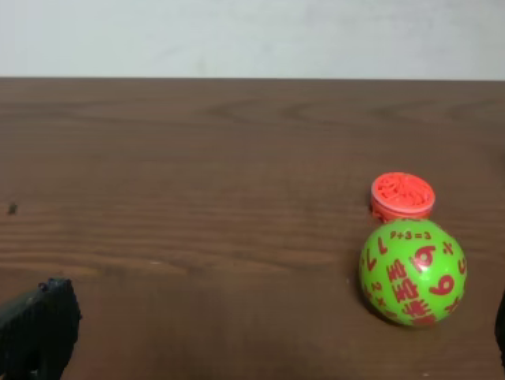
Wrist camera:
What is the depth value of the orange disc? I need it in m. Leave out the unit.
0.367
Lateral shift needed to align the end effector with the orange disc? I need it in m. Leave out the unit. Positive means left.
-0.101
